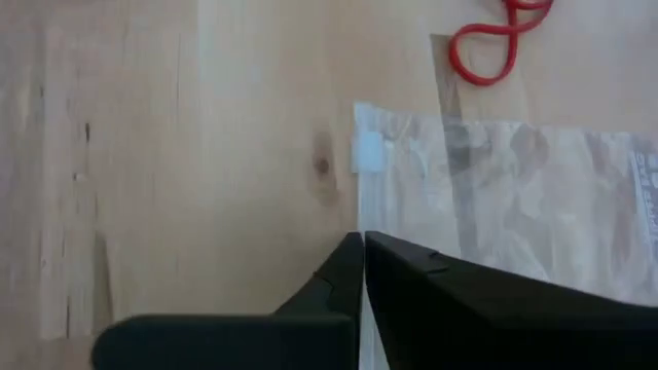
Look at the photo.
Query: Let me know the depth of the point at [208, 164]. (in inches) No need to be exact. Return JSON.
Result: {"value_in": 4}
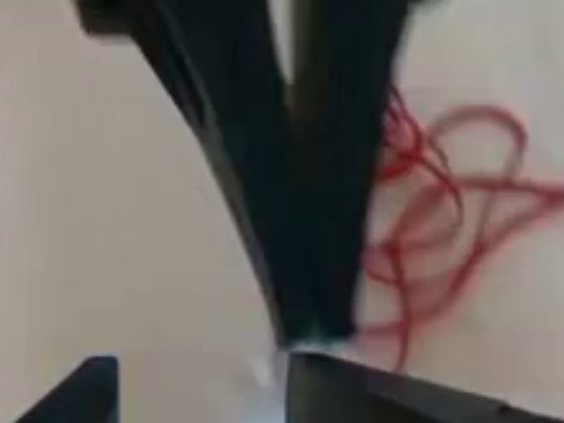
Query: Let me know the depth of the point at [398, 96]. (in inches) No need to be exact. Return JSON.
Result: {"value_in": 12}
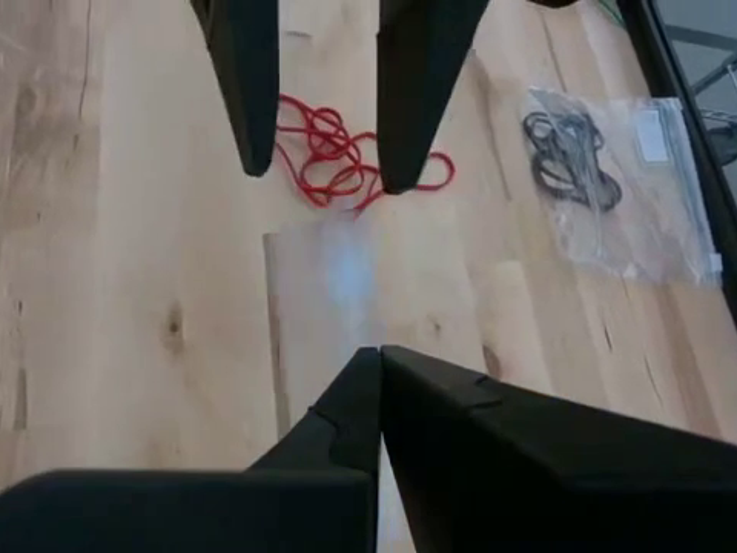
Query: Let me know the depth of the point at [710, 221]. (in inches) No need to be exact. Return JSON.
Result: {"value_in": 17}
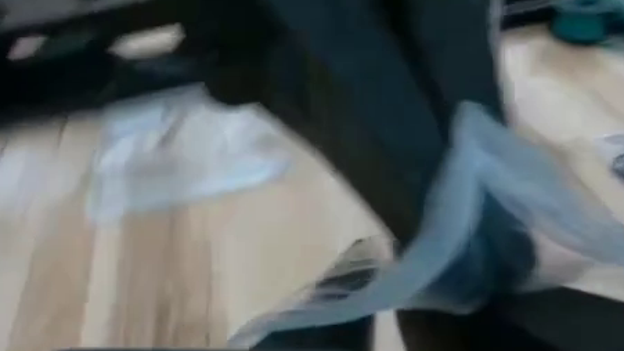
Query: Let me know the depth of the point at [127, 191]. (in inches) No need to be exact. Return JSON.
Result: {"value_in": 14}
